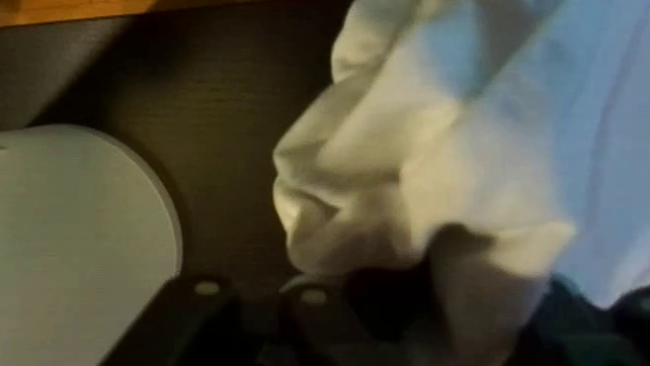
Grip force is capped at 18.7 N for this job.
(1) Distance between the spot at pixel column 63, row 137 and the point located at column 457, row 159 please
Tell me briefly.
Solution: I'd say 358 mm.
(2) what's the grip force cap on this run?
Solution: 18.7 N
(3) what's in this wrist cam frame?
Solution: A blurry close-up of crumpled pale fabric and a flat grey round-edged object on a dark wood-grain surface, with black gripper parts along the bottom.
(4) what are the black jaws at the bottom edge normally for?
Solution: Gripping and holding objects.
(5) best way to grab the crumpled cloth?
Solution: Pinch a raised fold and lift gently.
